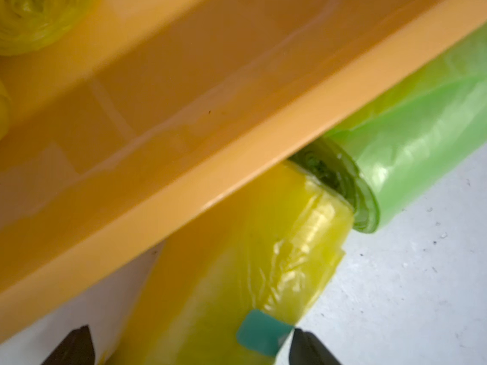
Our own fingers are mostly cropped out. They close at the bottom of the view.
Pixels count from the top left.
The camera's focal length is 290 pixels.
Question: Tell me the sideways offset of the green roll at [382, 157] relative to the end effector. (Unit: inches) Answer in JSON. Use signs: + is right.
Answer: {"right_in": 1.8}

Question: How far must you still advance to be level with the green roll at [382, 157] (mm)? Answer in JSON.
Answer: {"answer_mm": 9}

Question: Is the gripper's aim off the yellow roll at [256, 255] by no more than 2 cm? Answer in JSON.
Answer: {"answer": false}

